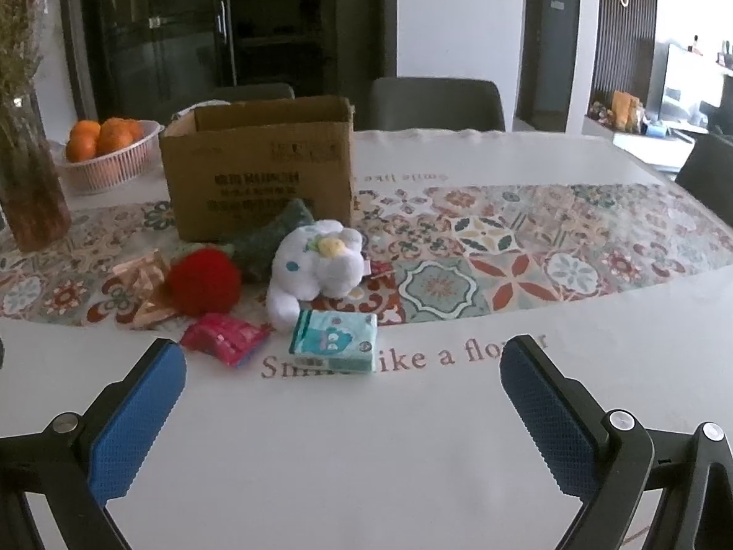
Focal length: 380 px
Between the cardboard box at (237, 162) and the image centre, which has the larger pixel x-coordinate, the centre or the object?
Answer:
the centre
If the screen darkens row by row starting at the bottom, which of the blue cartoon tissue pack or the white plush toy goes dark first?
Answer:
the blue cartoon tissue pack
